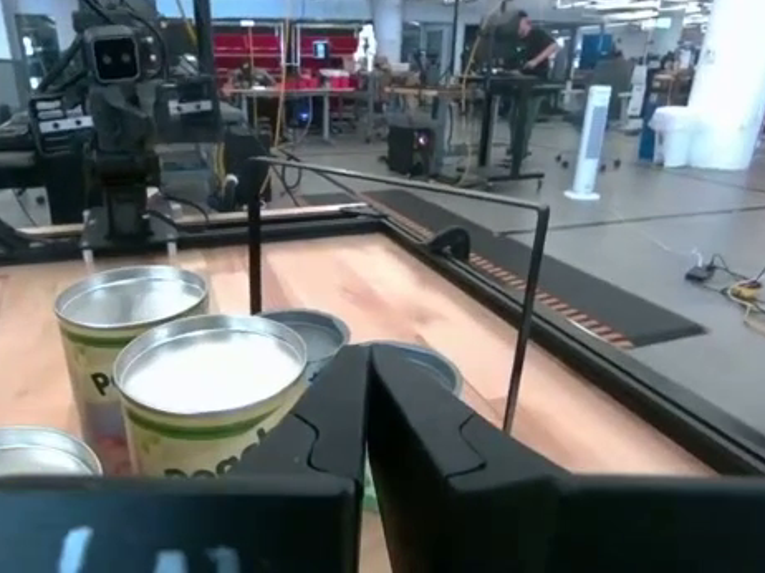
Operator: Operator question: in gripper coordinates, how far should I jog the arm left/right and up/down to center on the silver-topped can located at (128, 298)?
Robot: left: 97 millimetres, down: 42 millimetres
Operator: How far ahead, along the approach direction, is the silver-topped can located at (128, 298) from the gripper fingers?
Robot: 139 millimetres
